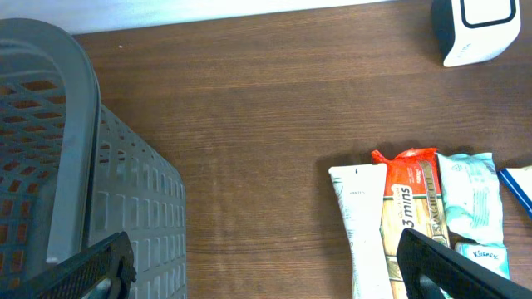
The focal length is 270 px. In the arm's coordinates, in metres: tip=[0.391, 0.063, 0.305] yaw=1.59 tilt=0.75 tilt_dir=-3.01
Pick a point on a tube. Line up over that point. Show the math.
Tube: pixel (359, 181)
Spot straight below the gripper: (288, 234)
Error right in the image ≈ 0.099 m
Error up in the image ≈ 0.071 m
Image right, in the arm's axes = (cos(yaw), sin(yaw)) = (cos(1.59), sin(1.59)) = (-0.019, 1.000)
Image up, in the arm's axes = (-sin(yaw), cos(yaw)) = (-1.000, -0.019)
Move = error right × image right + error up × image up = 0.099 × (-0.019, 1.000) + 0.071 × (-1.000, -0.019) = (-0.073, 0.098) m
Goal = tip + move = (0.391, 0.063) + (-0.073, 0.098) = (0.318, 0.161) m
Distance to move = √((-0.073)² + 0.098²) = 0.122 m
Lined up before moving (within 0.02 m)? 0.122 ≥ 0.02, so no
